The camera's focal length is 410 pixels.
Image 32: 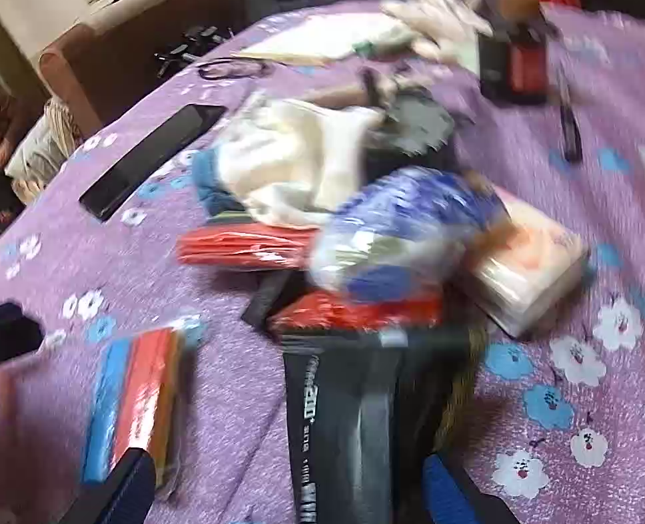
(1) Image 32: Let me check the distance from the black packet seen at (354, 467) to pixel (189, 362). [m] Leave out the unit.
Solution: 0.123
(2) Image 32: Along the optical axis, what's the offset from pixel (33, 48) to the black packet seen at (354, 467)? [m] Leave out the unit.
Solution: -2.247
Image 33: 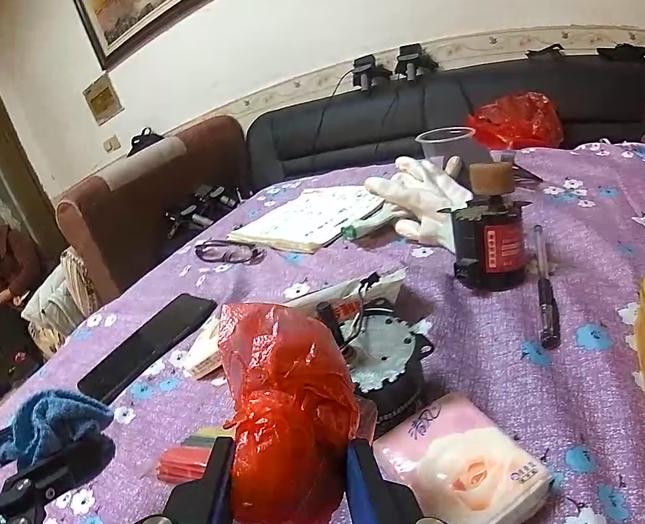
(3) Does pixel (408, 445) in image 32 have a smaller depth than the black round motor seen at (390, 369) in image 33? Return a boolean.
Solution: true
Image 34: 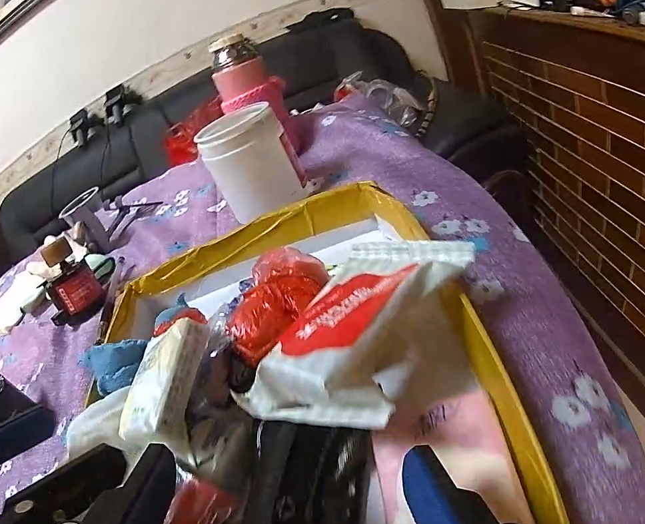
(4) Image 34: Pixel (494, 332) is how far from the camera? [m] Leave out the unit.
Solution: 0.204
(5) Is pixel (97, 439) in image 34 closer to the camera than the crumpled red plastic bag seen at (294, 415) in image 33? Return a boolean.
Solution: false
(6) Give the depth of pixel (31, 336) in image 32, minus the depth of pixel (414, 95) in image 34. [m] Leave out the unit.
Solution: -1.154
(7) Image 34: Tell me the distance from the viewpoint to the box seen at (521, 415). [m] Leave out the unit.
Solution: 0.135
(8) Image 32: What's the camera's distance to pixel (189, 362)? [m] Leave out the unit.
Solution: 0.194
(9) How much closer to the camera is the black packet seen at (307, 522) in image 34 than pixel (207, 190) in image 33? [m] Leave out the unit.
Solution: 1.599
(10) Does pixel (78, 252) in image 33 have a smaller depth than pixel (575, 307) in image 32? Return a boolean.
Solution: false
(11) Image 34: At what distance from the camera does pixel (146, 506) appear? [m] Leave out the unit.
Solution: 0.080
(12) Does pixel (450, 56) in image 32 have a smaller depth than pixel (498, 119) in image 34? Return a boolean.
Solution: true
